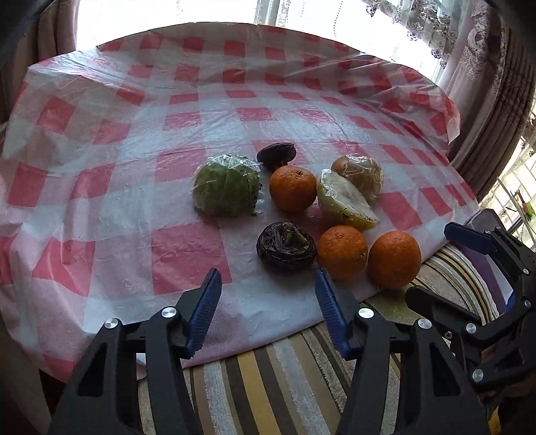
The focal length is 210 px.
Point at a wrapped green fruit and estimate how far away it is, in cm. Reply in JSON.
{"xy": [227, 189], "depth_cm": 15.1}
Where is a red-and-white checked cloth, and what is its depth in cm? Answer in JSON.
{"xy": [111, 187], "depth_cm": 16.8}
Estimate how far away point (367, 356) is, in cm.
5.1
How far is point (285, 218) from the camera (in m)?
0.177
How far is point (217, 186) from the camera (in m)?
0.151
